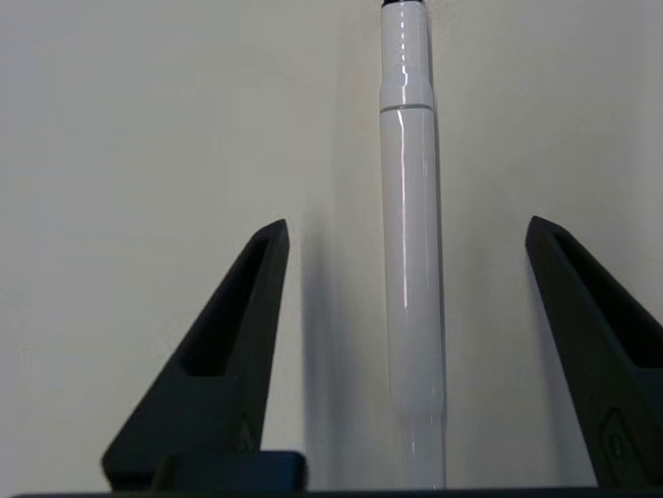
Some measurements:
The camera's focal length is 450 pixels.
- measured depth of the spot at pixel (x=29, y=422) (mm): 188
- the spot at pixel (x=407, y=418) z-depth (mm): 135
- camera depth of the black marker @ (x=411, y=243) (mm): 134
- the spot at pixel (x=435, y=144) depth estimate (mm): 142
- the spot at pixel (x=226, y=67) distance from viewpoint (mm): 166
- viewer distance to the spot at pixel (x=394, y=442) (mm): 144
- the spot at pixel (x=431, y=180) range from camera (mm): 136
